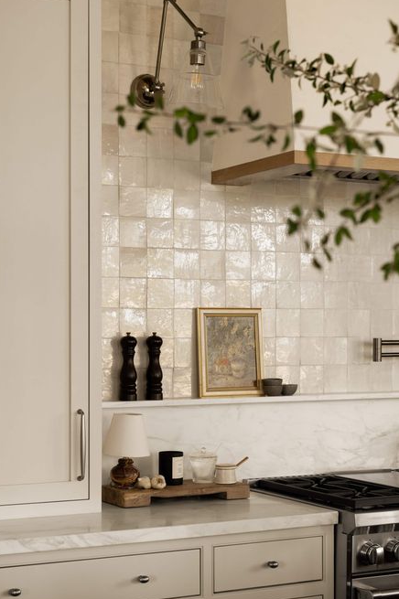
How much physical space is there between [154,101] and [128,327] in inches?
34.4

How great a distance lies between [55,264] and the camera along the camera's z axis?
259cm

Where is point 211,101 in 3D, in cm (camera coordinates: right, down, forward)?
(4, -71, 301)

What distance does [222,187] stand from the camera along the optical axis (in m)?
3.29

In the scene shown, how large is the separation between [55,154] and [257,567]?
1430 millimetres

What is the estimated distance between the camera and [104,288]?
308 cm

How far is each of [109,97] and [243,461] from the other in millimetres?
1437

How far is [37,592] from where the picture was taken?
7.60 ft

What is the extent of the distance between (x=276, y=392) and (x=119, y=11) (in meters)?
1.56

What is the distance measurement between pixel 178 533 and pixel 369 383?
1.34 metres

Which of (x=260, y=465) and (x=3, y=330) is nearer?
(x=3, y=330)

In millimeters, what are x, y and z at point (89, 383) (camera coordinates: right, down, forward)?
(-344, 263, 2610)

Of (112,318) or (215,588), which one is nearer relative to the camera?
(215,588)

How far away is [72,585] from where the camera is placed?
7.74 ft

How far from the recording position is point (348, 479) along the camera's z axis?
3.22 m

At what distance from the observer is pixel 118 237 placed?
311 centimetres

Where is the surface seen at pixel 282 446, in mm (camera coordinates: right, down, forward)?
(326, 580, 3295)

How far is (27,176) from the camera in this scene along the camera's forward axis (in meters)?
2.56

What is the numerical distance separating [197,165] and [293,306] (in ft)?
2.26

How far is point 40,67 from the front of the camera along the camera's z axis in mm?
2586

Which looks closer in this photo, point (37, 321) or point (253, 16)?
point (37, 321)
